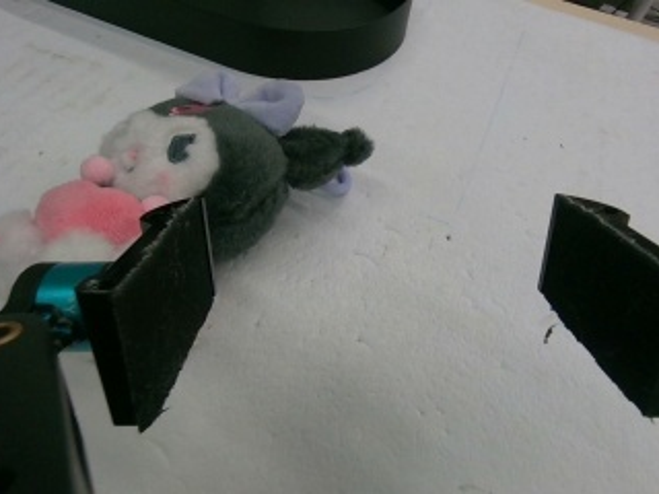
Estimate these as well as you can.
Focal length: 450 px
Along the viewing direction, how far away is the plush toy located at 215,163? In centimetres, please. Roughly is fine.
14 centimetres

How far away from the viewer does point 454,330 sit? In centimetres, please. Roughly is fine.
17 centimetres

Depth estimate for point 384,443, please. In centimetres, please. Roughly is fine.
14 centimetres

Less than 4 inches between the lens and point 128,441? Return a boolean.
false

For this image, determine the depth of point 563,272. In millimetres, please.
98 millimetres

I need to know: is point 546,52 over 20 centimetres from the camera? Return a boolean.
true

